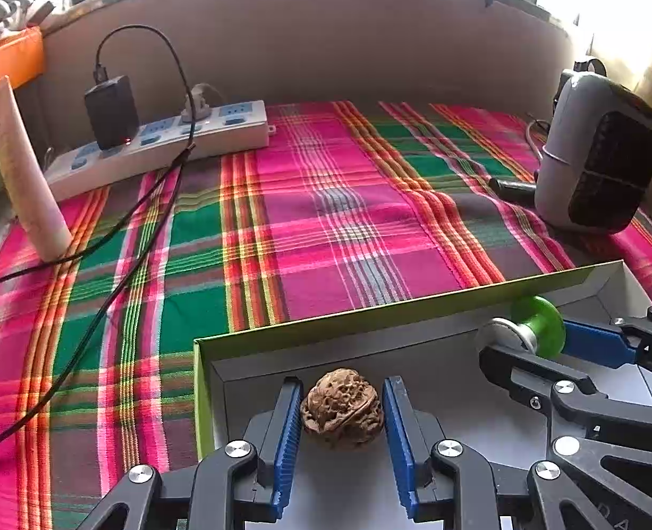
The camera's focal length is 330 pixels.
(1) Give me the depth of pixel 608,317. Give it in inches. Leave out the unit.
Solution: 6.1
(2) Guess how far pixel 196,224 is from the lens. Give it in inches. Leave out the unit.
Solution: 8.2
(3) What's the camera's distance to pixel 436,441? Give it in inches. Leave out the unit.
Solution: 3.0
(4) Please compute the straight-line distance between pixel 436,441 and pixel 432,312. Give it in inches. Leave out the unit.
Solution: 2.5
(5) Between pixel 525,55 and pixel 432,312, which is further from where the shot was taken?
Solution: pixel 525,55
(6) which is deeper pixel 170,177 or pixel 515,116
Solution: pixel 515,116
